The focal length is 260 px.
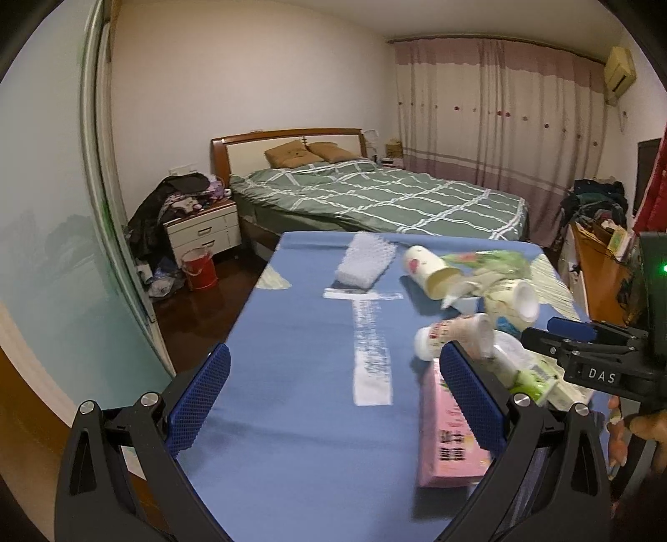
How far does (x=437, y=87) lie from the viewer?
242.3 centimetres

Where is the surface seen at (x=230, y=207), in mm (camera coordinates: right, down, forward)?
(-774, -516, 1823)

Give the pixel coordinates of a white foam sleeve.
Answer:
(364, 264)

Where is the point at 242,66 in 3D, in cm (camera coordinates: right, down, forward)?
(-80.9, -191.7, 166.6)

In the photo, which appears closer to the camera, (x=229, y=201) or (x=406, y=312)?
(x=406, y=312)

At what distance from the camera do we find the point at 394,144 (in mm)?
3210

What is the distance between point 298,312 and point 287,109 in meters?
2.535

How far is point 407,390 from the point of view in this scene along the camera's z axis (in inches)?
9.65

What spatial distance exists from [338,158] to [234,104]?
3.823ft

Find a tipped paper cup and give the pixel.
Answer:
(429,271)

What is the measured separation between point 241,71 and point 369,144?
6.356 ft

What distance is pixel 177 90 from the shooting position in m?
1.413

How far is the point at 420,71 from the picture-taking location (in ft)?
8.051

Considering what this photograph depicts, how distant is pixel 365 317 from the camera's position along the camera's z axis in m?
0.350

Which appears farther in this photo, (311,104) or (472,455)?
(311,104)

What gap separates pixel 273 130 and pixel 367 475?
2606mm

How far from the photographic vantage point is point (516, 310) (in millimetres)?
245

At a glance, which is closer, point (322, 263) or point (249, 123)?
point (322, 263)

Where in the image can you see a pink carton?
[452, 420]

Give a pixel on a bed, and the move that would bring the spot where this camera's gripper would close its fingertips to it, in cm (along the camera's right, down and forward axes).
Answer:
(375, 196), offset (28.1, -53.1, 142.8)

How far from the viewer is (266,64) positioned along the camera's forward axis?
5.896ft
